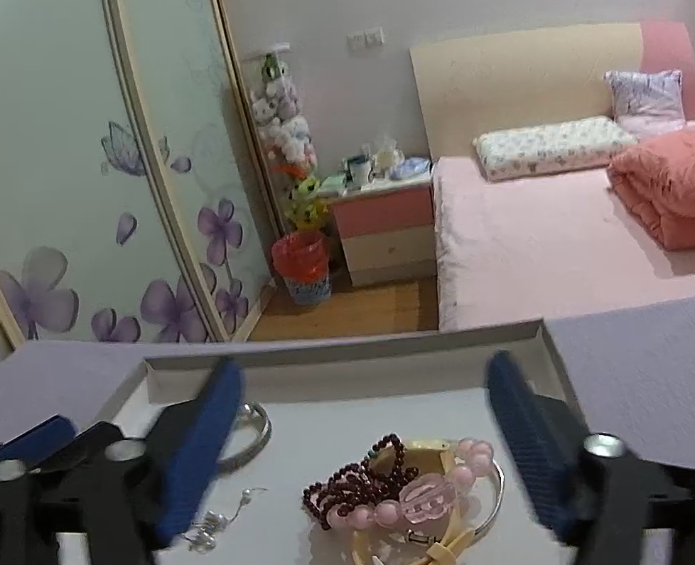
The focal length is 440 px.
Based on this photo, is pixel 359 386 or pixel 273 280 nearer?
pixel 359 386

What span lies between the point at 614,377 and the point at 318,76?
2056mm

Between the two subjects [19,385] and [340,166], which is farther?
[340,166]

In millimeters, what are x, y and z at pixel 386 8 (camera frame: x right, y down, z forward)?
(176, -1283, 1767)

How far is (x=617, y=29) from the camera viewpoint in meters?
1.531

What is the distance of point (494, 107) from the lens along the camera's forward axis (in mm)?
1826

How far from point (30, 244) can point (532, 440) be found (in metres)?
1.182

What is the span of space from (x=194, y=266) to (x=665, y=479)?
1636mm

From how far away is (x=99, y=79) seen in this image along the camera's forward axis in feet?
3.770

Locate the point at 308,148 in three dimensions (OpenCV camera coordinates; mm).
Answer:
(-188, -633, 2021)

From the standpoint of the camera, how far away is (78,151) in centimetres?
107.7

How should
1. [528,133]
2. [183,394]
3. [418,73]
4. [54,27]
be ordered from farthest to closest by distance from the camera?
[418,73], [528,133], [54,27], [183,394]

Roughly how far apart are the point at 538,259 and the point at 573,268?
0.101m

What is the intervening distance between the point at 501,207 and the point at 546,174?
13.64 inches

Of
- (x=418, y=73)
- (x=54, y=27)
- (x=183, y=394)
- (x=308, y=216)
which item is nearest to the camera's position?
(x=183, y=394)

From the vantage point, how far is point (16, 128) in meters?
0.846

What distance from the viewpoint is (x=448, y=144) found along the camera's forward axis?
1950 mm

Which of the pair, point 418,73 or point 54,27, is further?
point 418,73

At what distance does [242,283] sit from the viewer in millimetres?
1943

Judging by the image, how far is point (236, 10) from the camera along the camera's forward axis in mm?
1877

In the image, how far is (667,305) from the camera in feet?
0.955

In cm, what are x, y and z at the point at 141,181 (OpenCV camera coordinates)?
(-71.3, -33.5, 136.7)

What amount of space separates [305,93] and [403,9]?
25.27 inches
